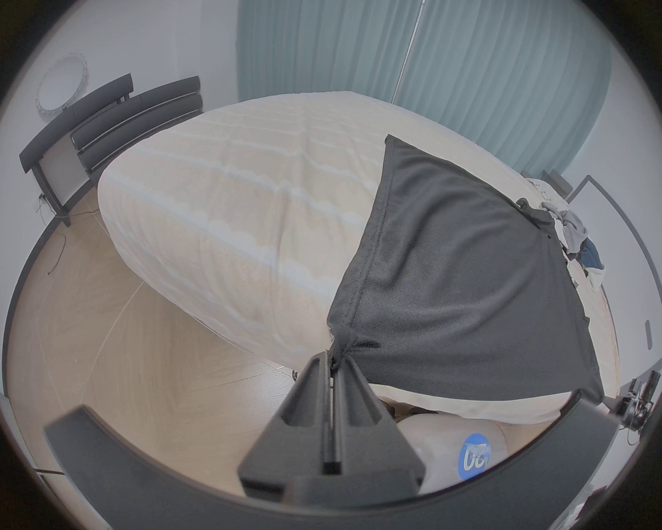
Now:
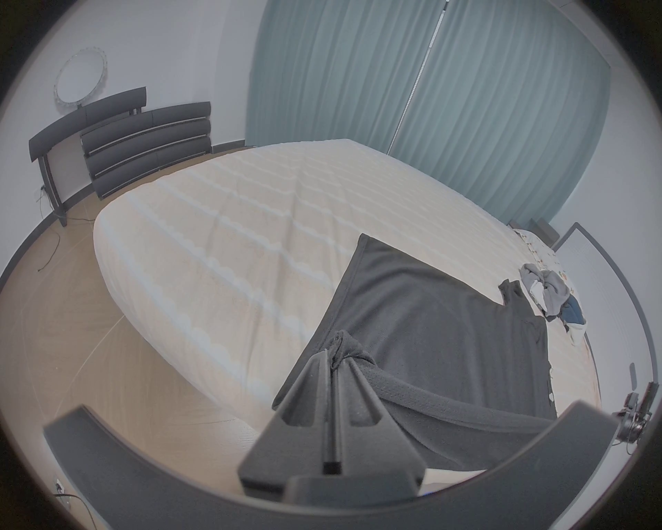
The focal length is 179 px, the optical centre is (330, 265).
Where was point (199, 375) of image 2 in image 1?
[216, 278]
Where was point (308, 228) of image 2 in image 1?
[326, 142]
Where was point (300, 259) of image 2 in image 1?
[323, 161]
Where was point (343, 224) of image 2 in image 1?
[360, 142]
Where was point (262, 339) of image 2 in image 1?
[292, 221]
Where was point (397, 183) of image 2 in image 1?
[406, 122]
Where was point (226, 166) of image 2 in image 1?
[229, 112]
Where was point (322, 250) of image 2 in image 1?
[344, 157]
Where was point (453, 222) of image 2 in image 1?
[468, 157]
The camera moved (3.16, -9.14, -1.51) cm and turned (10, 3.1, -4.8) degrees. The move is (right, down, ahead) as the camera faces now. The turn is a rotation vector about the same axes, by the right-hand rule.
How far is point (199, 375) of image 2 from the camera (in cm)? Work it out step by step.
Same point in image 1: (216, 278)
Lens distortion: too large to triangulate
Estimated depth: about 14.5 cm
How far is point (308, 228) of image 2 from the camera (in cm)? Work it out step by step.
Same point in image 1: (326, 142)
Lens distortion: too large to triangulate
Estimated depth: about 31.2 cm
